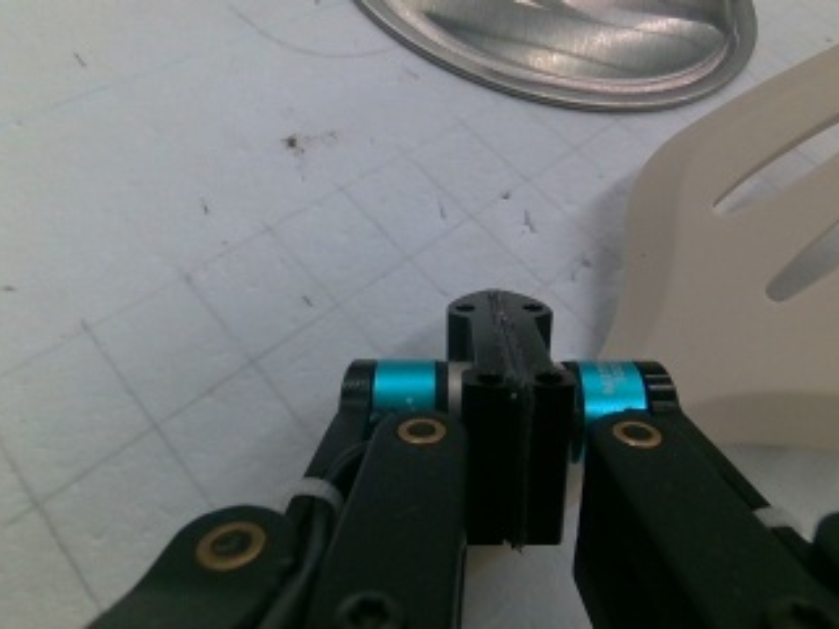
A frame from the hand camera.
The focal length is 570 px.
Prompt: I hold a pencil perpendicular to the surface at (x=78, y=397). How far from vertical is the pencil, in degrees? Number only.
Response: 0

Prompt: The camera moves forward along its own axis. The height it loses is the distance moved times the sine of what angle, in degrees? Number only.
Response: 59

